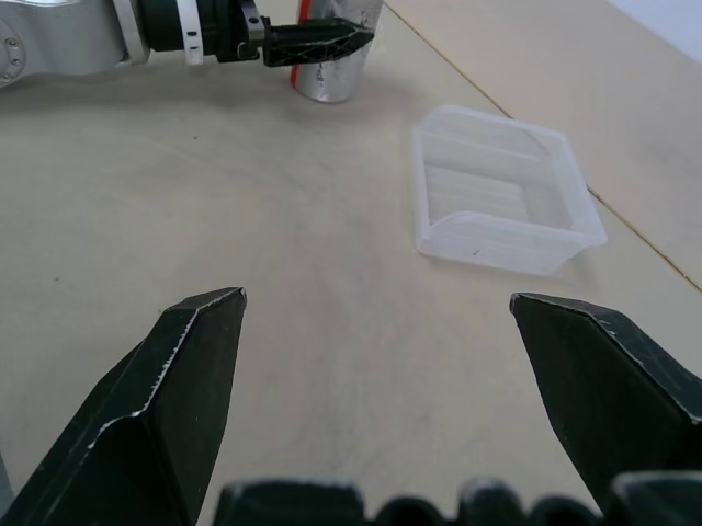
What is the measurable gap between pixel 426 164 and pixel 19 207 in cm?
25.7

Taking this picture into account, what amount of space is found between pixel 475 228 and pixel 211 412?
21.1 cm

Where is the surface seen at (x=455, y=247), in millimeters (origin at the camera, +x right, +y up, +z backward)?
(69, 8, -271)

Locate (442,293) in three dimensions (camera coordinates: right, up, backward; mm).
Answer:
(59, -20, -260)

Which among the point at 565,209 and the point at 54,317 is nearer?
the point at 54,317

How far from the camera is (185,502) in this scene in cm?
6.6

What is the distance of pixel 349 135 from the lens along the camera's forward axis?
1.075 ft

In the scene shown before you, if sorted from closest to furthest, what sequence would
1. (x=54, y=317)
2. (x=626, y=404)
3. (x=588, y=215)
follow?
(x=626, y=404) → (x=54, y=317) → (x=588, y=215)

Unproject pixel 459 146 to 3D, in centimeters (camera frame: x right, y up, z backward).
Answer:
(9.1, 9.1, -34.5)

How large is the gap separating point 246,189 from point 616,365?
0.783 feet

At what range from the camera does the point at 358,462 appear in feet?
0.63

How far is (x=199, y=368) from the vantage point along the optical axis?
0.07 m

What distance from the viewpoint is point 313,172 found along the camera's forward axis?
29.5 centimetres

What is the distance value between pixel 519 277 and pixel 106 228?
0.25 metres

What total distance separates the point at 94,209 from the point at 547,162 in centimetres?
32.1

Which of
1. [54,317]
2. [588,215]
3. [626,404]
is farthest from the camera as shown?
[588,215]

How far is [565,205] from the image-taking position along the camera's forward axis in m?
0.32

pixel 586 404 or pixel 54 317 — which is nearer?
pixel 586 404

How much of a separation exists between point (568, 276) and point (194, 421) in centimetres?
28.4

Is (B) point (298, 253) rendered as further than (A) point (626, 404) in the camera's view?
Yes

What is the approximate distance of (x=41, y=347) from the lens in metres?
0.19

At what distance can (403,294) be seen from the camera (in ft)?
0.83

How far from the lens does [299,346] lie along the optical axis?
0.22m
